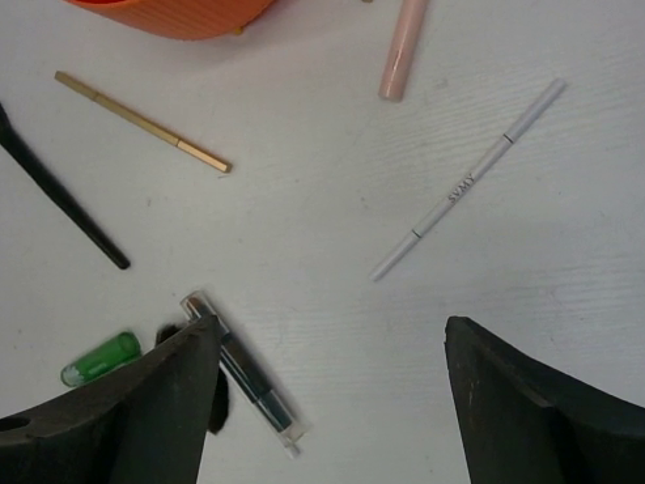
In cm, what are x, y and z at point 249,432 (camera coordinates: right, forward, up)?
(-5.1, 36.0, -13.4)

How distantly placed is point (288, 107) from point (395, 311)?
0.143m

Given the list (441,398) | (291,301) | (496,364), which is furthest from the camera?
(291,301)

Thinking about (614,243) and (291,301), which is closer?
(614,243)

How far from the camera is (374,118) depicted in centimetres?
30.5

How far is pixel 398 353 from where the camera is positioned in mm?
318

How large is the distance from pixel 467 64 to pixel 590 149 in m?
0.081

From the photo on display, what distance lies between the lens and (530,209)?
0.929ft

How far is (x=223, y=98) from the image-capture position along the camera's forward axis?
33.6cm

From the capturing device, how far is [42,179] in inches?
15.03

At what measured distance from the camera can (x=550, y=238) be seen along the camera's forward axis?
281 mm

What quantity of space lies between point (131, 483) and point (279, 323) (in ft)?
0.841

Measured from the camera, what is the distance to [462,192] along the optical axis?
0.294 meters

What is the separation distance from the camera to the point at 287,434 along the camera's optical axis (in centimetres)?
34.8

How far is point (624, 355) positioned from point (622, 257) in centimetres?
5.5

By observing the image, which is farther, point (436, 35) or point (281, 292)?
point (281, 292)

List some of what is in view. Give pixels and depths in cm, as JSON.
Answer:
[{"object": "white stick", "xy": [467, 182], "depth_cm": 28.8}]

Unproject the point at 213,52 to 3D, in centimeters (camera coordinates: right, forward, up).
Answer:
(-7.0, 33.4, 12.2)
